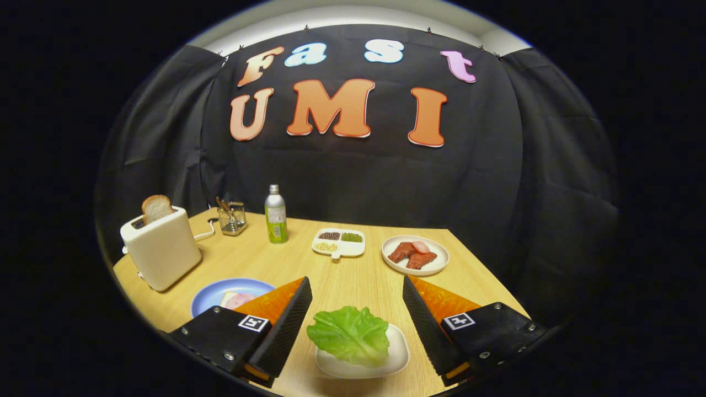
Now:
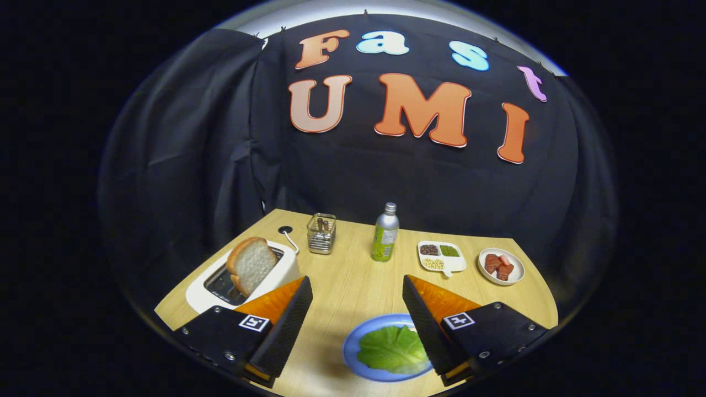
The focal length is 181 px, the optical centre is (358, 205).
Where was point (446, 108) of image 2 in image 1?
[348, 103]
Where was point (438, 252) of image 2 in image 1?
[337, 238]
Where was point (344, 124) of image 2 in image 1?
[265, 130]
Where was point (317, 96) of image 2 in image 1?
[249, 109]
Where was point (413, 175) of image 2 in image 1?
[322, 169]
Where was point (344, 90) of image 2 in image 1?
[267, 101]
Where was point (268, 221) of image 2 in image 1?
[203, 215]
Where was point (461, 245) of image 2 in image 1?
[373, 233]
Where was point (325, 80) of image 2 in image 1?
[255, 94]
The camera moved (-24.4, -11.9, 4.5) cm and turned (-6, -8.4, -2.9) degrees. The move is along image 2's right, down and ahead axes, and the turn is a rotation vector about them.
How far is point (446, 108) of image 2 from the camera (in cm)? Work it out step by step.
Match in image 1: (348, 103)
Lens distortion: too large to triangulate
Depth ≈ 50.6 cm
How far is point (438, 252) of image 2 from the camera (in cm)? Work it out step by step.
Match in image 1: (337, 238)
Lens distortion: too large to triangulate
Depth ≈ 52.3 cm
